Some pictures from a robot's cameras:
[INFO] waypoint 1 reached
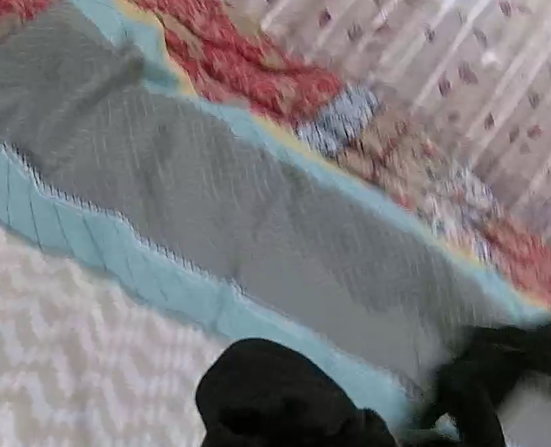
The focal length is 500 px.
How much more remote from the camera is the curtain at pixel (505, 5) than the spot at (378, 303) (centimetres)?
53.7 cm

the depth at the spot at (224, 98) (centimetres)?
79.4 cm

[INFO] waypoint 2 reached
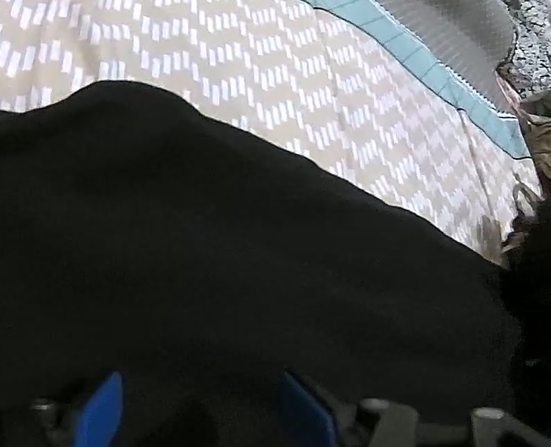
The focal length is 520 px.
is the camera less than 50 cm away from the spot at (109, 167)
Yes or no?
Yes

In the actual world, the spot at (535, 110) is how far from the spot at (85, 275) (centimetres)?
78.3 cm

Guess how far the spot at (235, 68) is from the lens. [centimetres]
31.6 cm

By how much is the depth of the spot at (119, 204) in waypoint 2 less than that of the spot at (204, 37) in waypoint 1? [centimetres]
71.2 cm

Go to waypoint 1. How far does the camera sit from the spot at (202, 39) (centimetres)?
88.5 cm

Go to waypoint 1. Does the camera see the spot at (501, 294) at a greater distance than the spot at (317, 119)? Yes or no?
No

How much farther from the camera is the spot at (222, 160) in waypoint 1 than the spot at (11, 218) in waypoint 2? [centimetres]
45.6 cm

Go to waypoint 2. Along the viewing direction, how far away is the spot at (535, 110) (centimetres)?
74.5 cm

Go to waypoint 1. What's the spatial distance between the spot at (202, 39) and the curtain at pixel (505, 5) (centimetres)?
81.8 cm

